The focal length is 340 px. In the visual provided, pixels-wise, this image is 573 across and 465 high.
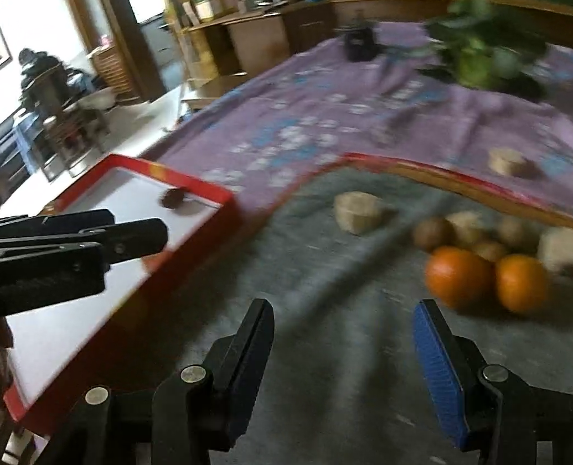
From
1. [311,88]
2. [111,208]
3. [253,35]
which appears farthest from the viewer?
[253,35]

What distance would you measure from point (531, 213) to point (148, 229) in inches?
9.43

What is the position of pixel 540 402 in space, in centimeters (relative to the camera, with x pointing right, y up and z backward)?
(5.8, -4.2, -5.7)

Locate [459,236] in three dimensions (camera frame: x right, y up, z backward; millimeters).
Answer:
(103, -3, -186)

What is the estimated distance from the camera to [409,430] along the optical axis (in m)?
0.14

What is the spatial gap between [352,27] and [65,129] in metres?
3.02

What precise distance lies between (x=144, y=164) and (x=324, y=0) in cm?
131.7

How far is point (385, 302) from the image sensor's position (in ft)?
0.63

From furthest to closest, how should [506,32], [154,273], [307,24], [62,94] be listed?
1. [62,94]
2. [307,24]
3. [506,32]
4. [154,273]

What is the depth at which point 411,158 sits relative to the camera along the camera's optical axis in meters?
0.28

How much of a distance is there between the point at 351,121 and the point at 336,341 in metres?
0.25

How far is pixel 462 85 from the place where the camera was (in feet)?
1.13

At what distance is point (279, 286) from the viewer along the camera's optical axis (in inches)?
8.80

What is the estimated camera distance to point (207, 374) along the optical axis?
0.260 feet

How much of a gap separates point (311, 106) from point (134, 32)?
11.914ft

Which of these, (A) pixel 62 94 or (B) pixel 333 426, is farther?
(A) pixel 62 94

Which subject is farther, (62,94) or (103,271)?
(62,94)

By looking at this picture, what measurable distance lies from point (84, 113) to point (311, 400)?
3.35 meters

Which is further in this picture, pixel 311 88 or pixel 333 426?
pixel 311 88

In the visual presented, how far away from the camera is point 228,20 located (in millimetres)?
1483

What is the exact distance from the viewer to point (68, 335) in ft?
0.75

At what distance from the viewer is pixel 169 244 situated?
0.29m

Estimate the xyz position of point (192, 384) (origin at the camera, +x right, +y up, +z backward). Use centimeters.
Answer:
(-2.4, -3.7, -7.5)
